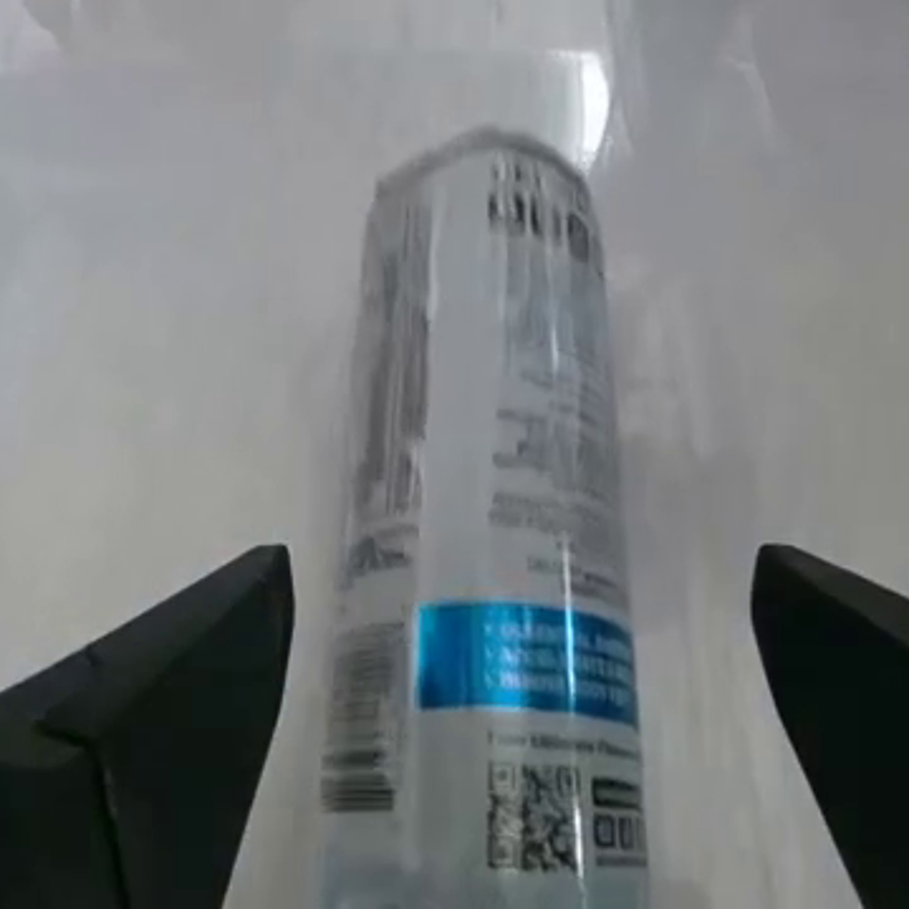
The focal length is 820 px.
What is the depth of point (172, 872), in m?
0.07
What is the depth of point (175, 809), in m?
0.07
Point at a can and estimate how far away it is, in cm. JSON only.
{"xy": [481, 768], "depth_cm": 11.7}
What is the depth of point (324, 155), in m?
0.25
